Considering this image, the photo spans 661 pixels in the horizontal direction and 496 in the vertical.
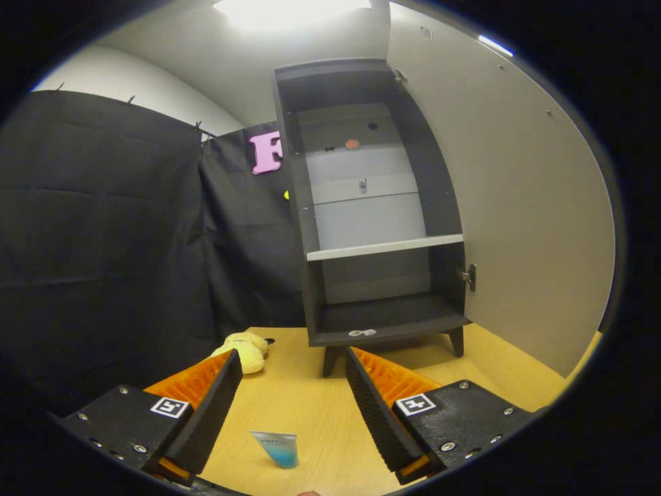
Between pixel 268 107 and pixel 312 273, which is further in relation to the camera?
pixel 268 107

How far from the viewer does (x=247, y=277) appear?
95.5cm

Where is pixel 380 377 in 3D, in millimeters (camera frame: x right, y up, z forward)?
(31, -81, 104)

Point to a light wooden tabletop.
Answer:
(504, 372)

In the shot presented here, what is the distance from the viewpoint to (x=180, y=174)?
964 mm

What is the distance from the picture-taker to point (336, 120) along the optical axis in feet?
2.346

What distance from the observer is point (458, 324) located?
38.0cm

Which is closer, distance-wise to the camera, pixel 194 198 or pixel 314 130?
pixel 314 130

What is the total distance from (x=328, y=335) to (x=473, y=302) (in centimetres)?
30.4

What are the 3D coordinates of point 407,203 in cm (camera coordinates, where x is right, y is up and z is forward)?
(25.0, 16.2, 68.1)

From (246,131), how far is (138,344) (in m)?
1.477

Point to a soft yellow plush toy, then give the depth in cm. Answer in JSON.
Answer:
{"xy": [247, 350], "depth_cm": 44.4}

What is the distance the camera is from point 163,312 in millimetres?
696

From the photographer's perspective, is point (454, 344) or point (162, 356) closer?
point (454, 344)

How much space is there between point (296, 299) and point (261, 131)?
119.8cm

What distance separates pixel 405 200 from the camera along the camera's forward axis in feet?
2.238

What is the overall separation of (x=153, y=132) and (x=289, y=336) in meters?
1.357

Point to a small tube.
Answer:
[277, 448]

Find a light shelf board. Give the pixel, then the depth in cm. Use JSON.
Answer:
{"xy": [385, 248], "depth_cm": 42.0}

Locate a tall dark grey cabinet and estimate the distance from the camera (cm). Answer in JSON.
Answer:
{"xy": [301, 225], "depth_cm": 43.3}

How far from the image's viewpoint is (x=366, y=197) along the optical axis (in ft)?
2.276

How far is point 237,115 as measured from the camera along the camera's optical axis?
220.3 cm

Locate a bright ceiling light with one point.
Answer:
(290, 10)
